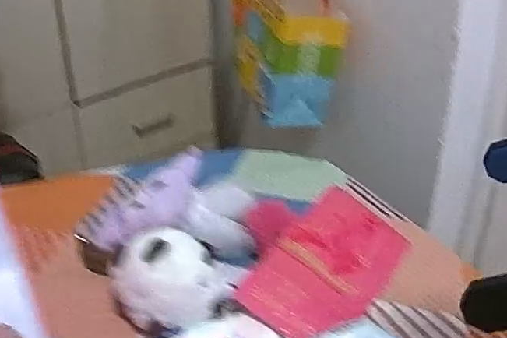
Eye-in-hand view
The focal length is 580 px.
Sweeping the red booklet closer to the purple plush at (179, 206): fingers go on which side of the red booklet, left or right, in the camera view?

right

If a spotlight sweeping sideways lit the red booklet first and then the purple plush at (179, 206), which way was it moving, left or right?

left

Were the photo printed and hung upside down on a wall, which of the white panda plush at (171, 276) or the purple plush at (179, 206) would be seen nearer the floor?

the purple plush

